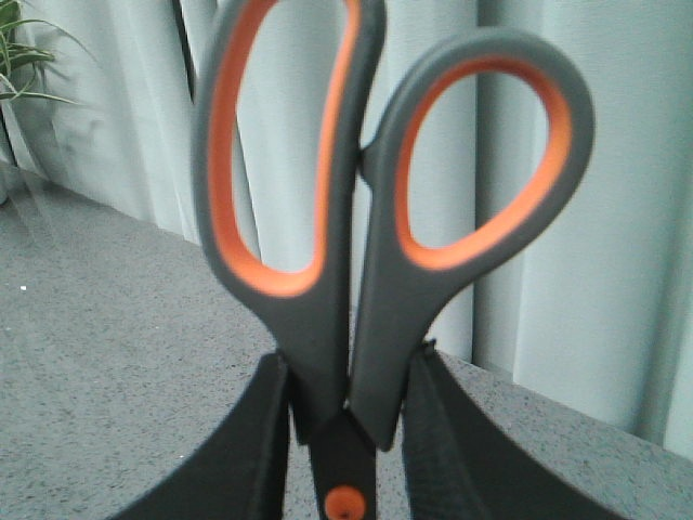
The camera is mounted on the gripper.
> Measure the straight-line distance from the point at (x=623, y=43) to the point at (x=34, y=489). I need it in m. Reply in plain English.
A straight line from the point at (x=623, y=43) to the point at (x=34, y=489) would be 0.477 meters long.
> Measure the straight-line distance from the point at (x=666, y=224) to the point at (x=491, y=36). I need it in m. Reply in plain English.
A straight line from the point at (x=666, y=224) to the point at (x=491, y=36) would be 0.306 meters long.
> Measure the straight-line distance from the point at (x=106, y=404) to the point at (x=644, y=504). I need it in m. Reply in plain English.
A straight line from the point at (x=106, y=404) to the point at (x=644, y=504) would be 0.406 meters long.
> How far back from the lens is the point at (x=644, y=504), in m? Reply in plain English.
The point at (x=644, y=504) is at a depth of 0.344 meters.
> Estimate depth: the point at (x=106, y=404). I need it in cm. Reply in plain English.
From where the picture was taken, the point at (x=106, y=404) is about 44.3 centimeters away.
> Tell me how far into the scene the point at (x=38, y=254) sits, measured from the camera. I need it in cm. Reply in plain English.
The distance between the lens and the point at (x=38, y=254) is 68.8 centimeters.
